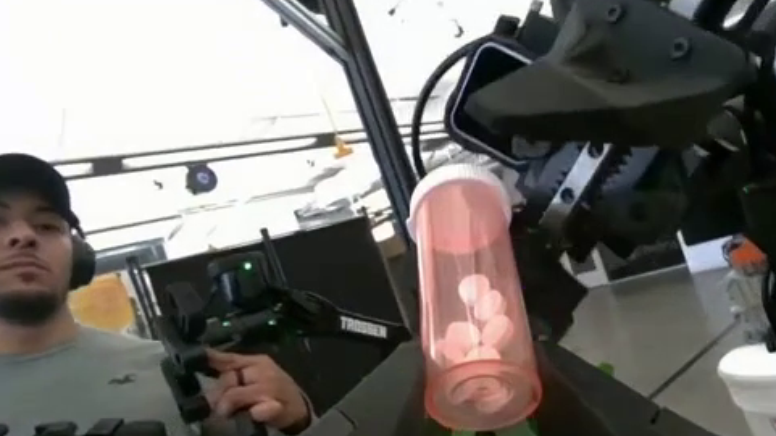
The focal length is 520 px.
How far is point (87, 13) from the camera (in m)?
2.609
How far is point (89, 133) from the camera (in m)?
2.645
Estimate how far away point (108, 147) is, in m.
2.696
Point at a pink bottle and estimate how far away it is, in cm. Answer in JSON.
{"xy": [470, 317], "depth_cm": 10.2}
